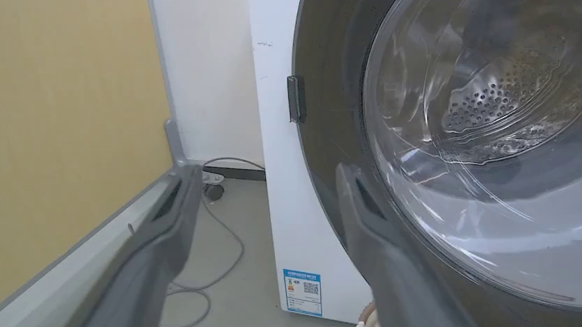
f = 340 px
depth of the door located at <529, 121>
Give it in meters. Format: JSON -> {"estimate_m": 0.444}
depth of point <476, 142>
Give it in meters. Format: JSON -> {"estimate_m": 0.471}
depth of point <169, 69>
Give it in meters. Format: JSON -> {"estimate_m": 1.133}
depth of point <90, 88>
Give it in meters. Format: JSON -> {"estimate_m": 0.852}
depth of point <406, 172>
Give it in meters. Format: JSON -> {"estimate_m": 0.497}
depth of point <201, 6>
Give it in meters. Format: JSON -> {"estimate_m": 1.020}
